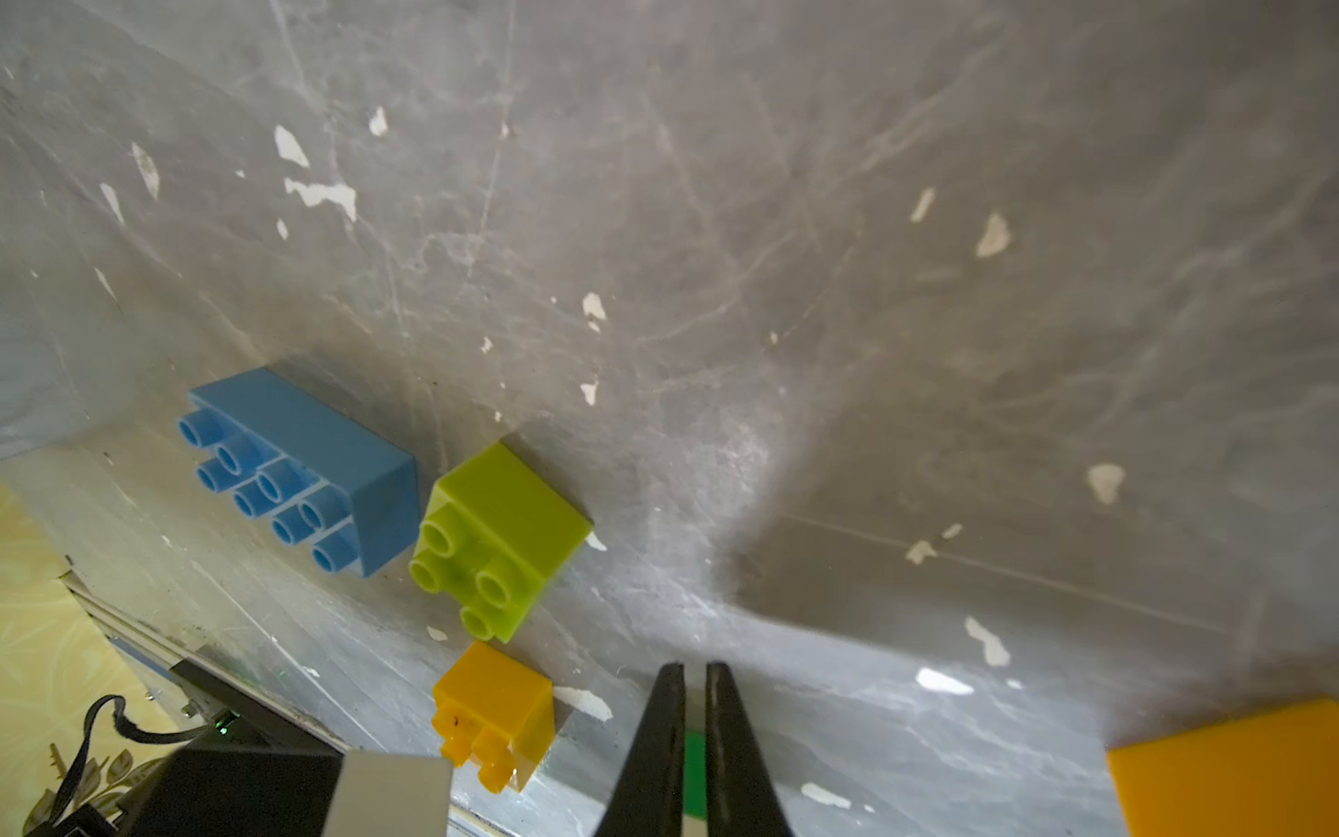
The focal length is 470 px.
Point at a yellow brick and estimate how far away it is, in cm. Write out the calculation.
Position in the image: (495, 715)
Edge pixels: (440, 681), (546, 754)
Apparent size = sqrt((546 - 440)**2 + (754 - 681)**2) = 129 px
Real size ~ 4.4 cm
Distance from the camera = focal length * real size / apparent size = 470 * 4.4 / 129 = 16.0 cm
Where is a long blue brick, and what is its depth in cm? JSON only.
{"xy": [312, 464], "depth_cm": 12.6}
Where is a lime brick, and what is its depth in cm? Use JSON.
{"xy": [501, 537], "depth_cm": 10.4}
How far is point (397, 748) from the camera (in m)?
0.258
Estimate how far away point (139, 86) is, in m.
0.123
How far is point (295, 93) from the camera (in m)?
0.103
